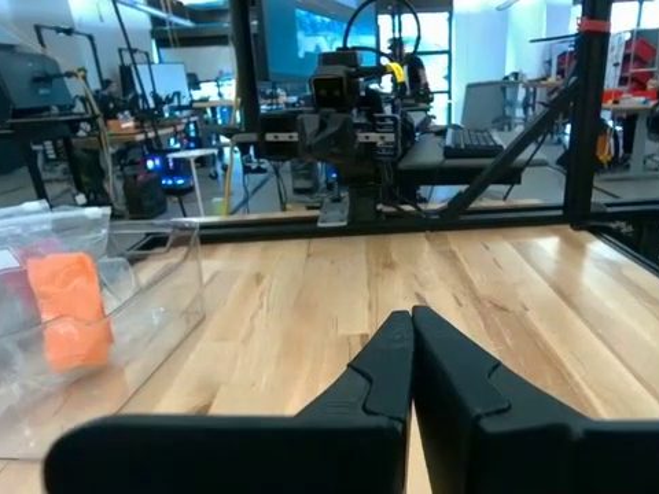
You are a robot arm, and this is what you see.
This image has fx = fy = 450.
Q: lateral offset of the container located at column 8, row 402 from the gripper fingers?
A: Left by 33.2 centimeters.
Q: What's the approach distance from the fingertips to the container located at column 8, row 402?
A: About 22.0 centimeters.
Q: In the gripper's own coordinates, how far up or down is the container located at column 8, row 402 from its approach axis?
A: Down by 20.1 centimeters.
